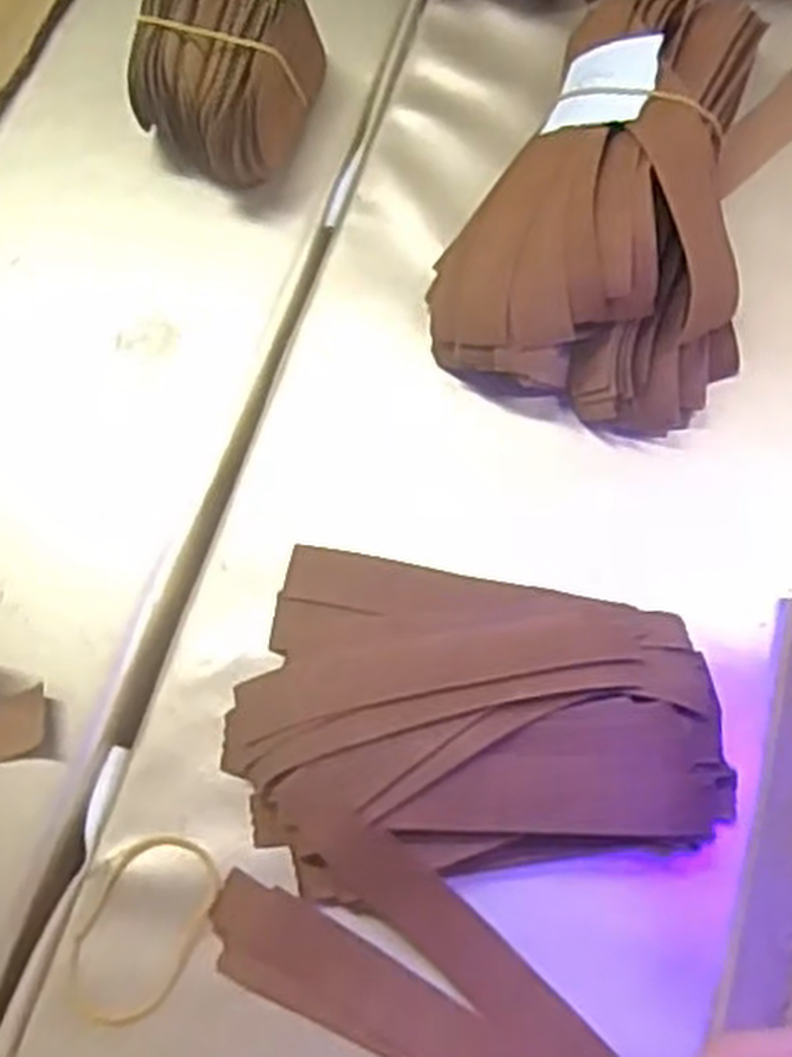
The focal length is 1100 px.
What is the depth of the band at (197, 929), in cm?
31.5
